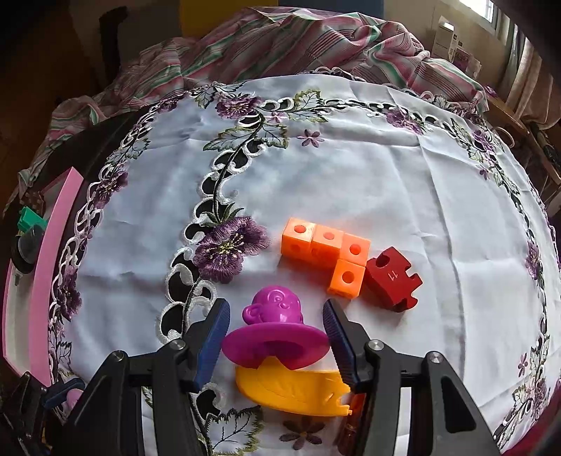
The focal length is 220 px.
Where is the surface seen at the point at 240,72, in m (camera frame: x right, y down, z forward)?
(-0.083, -0.410, 0.384)

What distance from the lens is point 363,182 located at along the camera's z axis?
183 millimetres

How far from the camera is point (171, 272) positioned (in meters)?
0.15

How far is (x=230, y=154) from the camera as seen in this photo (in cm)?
20.7

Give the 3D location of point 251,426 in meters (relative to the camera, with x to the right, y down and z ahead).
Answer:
(-0.016, 0.119, 0.104)

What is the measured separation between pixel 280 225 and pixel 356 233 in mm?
61

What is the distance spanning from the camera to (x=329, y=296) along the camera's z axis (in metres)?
0.14

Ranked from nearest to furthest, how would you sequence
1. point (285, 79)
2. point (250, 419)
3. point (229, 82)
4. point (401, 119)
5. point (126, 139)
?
point (250, 419)
point (401, 119)
point (126, 139)
point (285, 79)
point (229, 82)

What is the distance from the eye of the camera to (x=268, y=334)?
91 millimetres

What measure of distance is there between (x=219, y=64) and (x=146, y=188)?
446 mm

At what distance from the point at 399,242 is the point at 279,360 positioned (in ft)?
0.43

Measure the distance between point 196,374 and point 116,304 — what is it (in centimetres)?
13.5

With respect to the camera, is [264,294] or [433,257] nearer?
[264,294]

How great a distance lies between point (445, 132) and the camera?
217 millimetres

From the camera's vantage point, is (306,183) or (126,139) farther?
(126,139)

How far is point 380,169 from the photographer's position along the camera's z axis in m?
0.19

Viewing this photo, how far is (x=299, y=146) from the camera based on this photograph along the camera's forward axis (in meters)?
0.21

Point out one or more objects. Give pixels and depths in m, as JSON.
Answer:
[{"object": "magenta monkey-head stamp", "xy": [275, 330], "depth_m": 0.090}, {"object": "dark red puzzle block", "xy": [392, 279], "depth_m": 0.131}]
